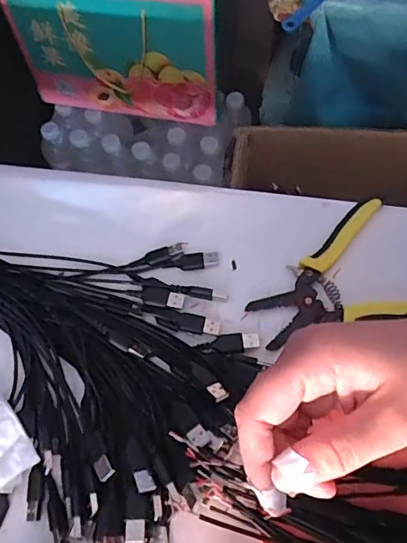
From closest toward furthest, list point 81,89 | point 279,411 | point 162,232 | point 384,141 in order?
1. point 279,411
2. point 162,232
3. point 384,141
4. point 81,89

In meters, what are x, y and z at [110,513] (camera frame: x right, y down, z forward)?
(-0.059, 0.153, 0.316)

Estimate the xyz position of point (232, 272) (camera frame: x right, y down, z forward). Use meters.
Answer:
(0.024, 0.001, 0.416)

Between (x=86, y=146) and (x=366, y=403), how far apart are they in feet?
2.485

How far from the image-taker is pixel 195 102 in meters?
0.816

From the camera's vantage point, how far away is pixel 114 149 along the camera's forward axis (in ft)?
2.875

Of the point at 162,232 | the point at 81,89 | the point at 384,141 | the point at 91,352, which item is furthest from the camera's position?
the point at 81,89

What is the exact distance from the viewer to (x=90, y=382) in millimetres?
366

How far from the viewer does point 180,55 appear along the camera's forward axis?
2.426 feet

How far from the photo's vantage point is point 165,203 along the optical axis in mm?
454

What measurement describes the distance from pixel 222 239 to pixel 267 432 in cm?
22.4

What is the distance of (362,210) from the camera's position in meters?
0.421

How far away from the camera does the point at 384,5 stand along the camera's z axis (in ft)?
1.731

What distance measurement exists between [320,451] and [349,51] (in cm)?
52.6

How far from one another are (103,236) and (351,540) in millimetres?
303

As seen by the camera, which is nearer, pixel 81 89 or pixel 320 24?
pixel 320 24

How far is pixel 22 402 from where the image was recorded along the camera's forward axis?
36.4 cm

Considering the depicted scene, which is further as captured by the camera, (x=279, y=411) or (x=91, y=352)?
(x=91, y=352)

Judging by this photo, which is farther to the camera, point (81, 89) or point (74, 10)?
point (81, 89)

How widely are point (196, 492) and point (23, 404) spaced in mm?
144

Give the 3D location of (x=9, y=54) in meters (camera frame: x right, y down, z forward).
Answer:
(-0.313, -0.350, 0.795)

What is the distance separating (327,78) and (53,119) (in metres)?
0.510

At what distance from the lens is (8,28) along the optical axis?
2.517 feet
